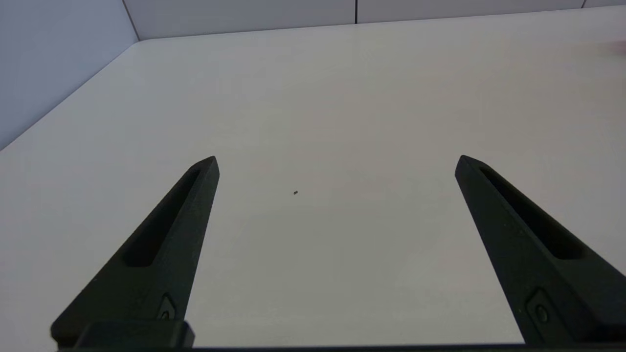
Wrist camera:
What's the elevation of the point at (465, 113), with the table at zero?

about 0.0 inches

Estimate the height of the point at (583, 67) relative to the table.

about 0.0 inches

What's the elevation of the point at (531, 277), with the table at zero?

about 4.1 inches

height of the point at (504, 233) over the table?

about 4.1 inches

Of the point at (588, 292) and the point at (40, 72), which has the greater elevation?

the point at (588, 292)

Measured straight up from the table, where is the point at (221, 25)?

about 0.6 inches

